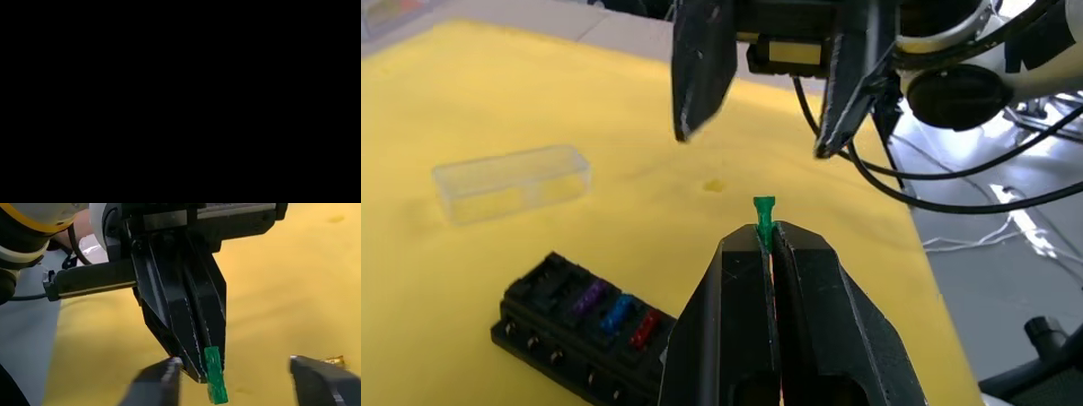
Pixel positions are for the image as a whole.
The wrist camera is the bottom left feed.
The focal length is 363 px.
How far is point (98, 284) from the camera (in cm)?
15.9
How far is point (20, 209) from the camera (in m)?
0.24
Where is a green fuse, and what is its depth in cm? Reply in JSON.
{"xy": [215, 375], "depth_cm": 11.6}
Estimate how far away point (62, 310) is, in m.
0.41
